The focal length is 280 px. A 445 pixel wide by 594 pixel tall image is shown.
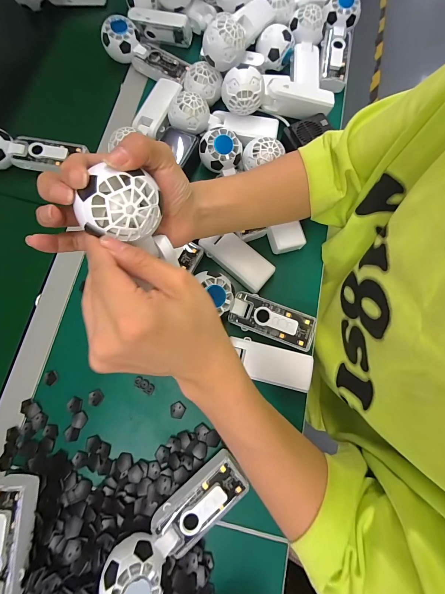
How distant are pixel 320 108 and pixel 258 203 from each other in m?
0.24

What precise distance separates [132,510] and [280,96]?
0.58m

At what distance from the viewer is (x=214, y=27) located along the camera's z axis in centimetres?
33.3

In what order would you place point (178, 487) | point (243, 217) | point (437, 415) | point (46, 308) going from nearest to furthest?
point (437, 415) → point (243, 217) → point (178, 487) → point (46, 308)

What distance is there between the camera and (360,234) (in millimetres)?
331

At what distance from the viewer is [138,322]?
0.16 metres

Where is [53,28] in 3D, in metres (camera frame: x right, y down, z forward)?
(-0.360, -0.578, 0.508)

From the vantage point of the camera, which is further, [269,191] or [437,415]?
[269,191]

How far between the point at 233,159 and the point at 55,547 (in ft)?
1.67

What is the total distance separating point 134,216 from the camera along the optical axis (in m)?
0.19

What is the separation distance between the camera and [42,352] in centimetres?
40.0

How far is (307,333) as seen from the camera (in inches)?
14.57

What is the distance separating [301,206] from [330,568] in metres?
0.34

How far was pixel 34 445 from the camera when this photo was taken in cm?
38.2

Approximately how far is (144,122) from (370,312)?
0.42 metres

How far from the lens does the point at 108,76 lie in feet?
2.16

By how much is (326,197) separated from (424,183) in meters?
0.12

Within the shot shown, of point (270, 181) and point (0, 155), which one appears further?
point (0, 155)

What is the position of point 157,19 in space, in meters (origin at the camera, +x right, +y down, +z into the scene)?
(-0.110, -0.476, 0.403)

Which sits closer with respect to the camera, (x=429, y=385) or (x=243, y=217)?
(x=429, y=385)

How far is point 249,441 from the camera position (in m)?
0.23

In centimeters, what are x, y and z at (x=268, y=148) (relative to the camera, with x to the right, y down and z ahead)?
(6.6, -21.3, 36.0)

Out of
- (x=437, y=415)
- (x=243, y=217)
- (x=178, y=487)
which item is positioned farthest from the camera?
(x=178, y=487)
